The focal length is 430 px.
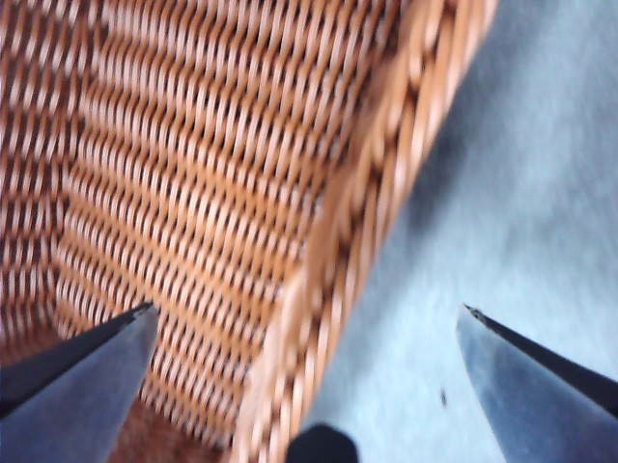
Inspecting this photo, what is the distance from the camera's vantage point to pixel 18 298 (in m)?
0.24

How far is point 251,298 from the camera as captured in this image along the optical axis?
0.20m

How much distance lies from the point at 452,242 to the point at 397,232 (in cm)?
2.2

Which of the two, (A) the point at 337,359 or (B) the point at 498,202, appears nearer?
(A) the point at 337,359

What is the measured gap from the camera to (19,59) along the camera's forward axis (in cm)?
20.6

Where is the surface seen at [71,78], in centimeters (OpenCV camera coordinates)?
(-11.9, -7.4, 21.3)

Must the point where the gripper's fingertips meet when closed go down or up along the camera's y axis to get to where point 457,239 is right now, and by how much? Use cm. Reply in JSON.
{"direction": "up", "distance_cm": 2.2}

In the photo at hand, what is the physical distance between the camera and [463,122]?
0.525 ft

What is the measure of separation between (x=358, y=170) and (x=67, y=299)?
0.691 feet

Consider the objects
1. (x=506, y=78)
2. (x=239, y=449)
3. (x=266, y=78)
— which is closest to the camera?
(x=239, y=449)

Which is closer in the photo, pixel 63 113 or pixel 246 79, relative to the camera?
pixel 246 79

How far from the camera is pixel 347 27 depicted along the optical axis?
0.17 m

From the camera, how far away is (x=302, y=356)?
0.12 m

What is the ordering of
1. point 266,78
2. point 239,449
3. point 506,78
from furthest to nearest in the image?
point 266,78 > point 506,78 > point 239,449

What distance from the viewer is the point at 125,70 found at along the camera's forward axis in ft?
0.67

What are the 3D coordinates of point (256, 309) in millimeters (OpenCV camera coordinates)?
(-28, 37, 201)

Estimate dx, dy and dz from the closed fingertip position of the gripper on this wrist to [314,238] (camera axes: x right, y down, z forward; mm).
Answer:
(-1, -23, 2)

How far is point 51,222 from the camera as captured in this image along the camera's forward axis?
236mm

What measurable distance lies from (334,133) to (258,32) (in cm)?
5.2

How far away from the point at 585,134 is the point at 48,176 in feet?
0.80

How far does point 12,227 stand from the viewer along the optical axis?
0.23m

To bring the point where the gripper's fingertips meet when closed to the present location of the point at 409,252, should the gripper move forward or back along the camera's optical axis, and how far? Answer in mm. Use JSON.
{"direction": "forward", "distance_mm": 43}

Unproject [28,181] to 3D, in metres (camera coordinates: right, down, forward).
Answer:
(-0.148, -0.025, 0.224)

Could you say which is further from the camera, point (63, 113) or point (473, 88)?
point (63, 113)

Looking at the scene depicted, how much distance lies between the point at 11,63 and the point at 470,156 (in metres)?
0.21

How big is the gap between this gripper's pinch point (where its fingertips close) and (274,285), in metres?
0.07
